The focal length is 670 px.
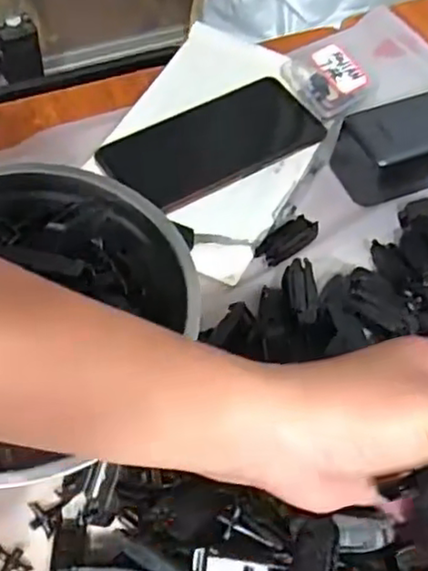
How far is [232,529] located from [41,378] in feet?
0.445

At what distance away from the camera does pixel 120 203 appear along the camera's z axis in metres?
0.427

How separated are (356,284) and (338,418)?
208mm

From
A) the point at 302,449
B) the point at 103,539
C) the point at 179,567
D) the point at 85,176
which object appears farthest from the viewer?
the point at 85,176

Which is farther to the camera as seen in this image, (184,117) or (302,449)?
(184,117)

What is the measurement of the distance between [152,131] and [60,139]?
0.231 feet

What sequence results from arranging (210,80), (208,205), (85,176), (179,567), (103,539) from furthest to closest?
(210,80)
(208,205)
(85,176)
(103,539)
(179,567)

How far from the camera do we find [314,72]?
21.12 inches

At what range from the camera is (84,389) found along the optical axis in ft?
0.863

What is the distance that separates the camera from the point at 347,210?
492 millimetres

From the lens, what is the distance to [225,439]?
25.7 centimetres

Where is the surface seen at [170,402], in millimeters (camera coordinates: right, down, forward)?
(-17, 45, 257)

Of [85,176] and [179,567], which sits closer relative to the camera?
[179,567]

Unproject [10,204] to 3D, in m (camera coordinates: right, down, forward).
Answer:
(-0.133, -0.053, 0.431)

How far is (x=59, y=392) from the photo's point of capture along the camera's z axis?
10.45 inches

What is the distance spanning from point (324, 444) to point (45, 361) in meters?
0.112

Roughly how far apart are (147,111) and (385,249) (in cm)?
21.0

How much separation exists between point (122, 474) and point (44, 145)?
0.865 feet

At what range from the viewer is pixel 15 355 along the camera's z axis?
260 millimetres

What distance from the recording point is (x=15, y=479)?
12.62 inches

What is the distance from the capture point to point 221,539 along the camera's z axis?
33.2 centimetres

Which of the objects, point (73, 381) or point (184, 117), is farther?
point (184, 117)

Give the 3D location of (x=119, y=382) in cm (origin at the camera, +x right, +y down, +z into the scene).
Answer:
(-3.7, 3.8, 26.0)
